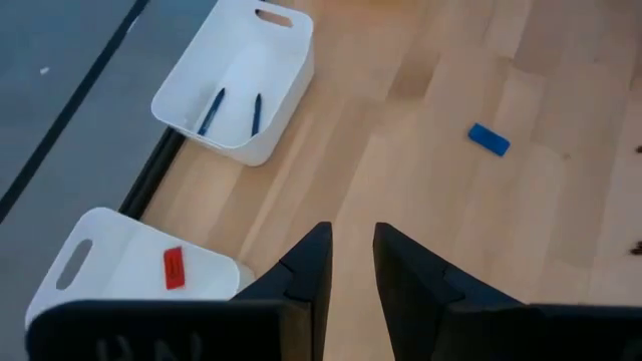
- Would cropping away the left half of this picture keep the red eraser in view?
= no
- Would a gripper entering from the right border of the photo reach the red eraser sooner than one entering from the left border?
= no
